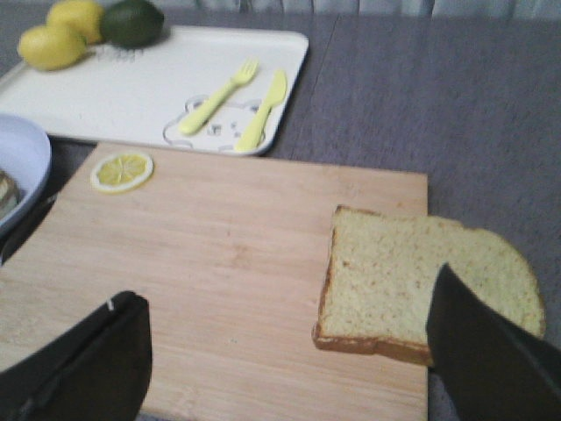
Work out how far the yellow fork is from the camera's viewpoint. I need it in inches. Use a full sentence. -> The yellow fork has a depth from the camera of 19.5 inches.
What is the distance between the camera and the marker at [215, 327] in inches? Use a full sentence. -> There isn't a marker in this view.
